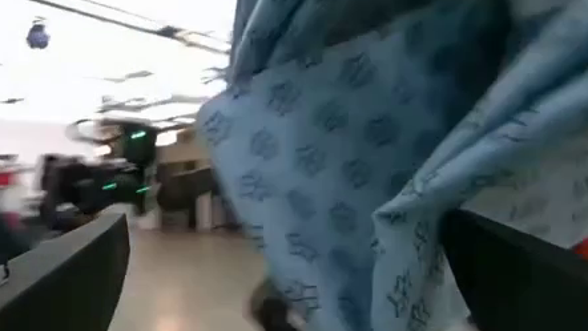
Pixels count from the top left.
- in-plane offset from the gripper axis to the cloth seen at 447,77 (mm): 44 right, 35 up
- fingertip plane to the cloth seen at 447,77 (mm): 20
